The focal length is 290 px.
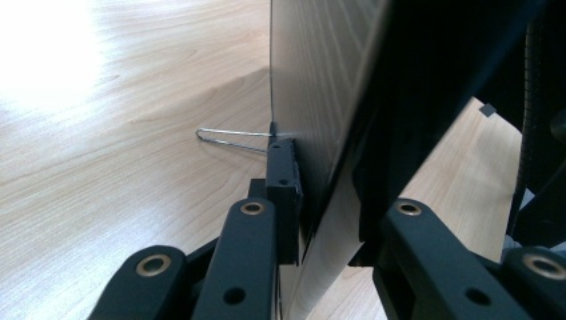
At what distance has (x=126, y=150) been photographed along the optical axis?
24.2 cm

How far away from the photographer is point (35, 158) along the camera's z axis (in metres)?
0.213

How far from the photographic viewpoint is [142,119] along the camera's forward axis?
0.866 feet

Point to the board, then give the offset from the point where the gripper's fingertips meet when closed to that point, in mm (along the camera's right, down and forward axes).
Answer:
(321, 80), offset (0, -22, -39)

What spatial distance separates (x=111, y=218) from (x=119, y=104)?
4.44 inches

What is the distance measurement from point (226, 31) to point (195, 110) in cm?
15.8

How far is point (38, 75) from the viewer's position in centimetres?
25.4

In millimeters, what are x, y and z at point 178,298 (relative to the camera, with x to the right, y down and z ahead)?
(-20, 27, 56)

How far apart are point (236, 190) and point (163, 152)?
2.82 inches

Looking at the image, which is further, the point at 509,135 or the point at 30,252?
the point at 509,135

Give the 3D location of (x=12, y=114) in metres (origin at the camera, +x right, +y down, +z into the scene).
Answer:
(-0.213, -0.036, 0.226)

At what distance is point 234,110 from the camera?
310 millimetres

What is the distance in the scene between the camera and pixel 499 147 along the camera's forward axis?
461mm

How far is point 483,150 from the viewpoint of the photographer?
440mm

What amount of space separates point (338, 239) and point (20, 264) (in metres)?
0.206

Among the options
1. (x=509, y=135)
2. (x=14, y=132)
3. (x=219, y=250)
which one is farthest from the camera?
(x=509, y=135)

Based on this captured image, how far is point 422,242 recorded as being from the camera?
0.209 feet

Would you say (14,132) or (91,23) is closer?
(14,132)
